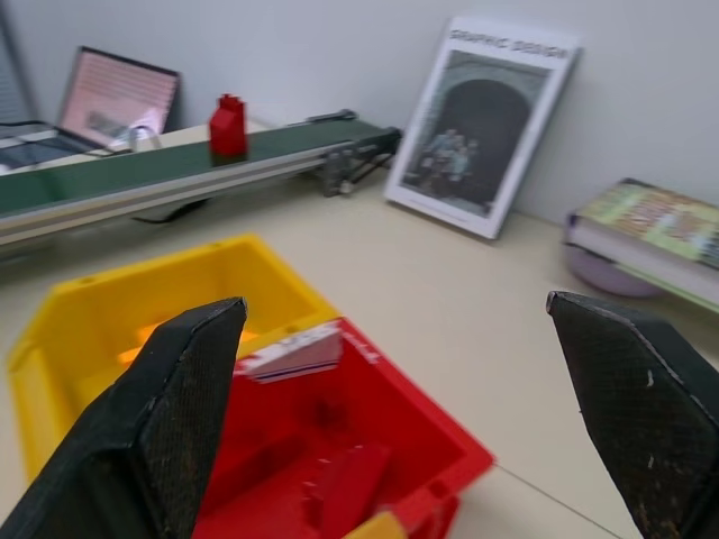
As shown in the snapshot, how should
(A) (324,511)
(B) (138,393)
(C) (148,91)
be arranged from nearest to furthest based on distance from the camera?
(B) (138,393) → (A) (324,511) → (C) (148,91)

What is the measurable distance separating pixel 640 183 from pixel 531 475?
0.402m

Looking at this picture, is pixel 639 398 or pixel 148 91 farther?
pixel 148 91

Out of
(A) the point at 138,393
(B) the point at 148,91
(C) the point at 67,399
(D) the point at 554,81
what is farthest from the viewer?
(B) the point at 148,91

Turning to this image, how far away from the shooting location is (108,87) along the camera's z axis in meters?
1.111

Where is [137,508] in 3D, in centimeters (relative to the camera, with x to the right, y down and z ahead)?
(-3.0, 3.3, 6.1)

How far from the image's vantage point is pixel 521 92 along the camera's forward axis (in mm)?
534

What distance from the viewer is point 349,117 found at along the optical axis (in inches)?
28.09

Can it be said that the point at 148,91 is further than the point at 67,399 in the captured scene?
Yes

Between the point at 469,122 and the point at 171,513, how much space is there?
1.883 feet

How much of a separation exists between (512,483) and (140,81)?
44.37 inches

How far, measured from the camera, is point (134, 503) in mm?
60

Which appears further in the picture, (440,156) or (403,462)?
(440,156)

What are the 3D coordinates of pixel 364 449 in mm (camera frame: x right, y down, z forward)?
(6, 103, 252)

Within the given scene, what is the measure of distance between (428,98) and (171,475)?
0.599 m

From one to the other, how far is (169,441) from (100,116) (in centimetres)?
131.7

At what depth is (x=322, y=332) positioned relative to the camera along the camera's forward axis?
0.874ft

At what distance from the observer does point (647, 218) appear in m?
0.436

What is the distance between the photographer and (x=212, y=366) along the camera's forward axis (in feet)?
0.268

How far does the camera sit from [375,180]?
683 millimetres

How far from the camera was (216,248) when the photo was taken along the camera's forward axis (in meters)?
0.332

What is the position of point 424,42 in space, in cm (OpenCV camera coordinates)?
(10.0, -32.3, 62.6)

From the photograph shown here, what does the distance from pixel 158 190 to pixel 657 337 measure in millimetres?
444
